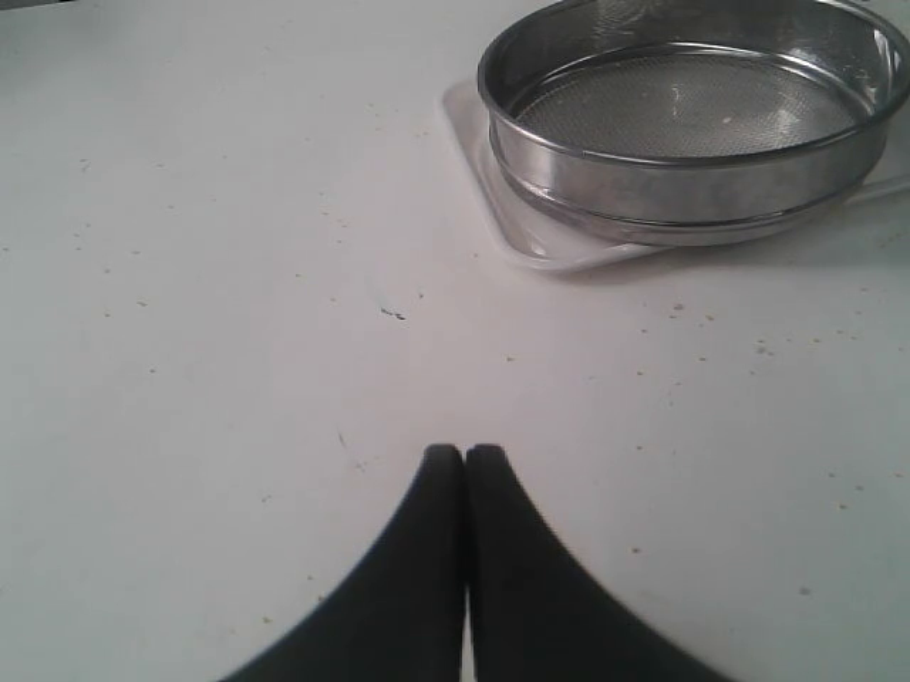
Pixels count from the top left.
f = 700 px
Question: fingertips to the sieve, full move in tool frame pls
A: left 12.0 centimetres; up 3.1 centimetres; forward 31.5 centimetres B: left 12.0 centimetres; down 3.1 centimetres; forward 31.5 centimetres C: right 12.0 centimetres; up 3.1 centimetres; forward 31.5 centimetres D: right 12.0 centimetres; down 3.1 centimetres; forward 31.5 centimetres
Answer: C: right 12.0 centimetres; up 3.1 centimetres; forward 31.5 centimetres

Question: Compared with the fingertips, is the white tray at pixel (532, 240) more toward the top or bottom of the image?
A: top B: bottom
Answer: A: top

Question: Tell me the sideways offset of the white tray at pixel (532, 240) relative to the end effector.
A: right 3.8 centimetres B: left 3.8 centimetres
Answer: A: right 3.8 centimetres

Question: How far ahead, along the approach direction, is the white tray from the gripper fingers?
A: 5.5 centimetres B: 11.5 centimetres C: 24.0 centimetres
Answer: C: 24.0 centimetres

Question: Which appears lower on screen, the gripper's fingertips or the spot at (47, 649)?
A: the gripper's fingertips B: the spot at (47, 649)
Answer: B: the spot at (47, 649)

